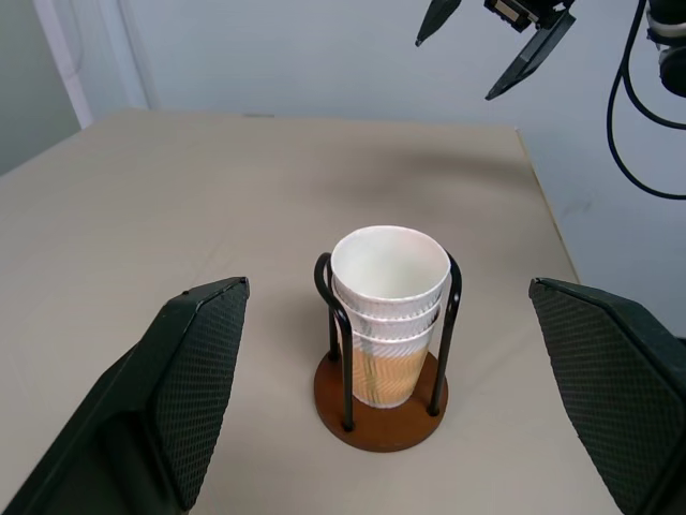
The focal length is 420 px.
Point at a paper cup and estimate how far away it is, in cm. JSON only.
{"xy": [391, 270], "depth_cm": 28.9}
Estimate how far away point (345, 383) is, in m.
0.267
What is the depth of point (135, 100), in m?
0.906
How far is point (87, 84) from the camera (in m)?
0.853
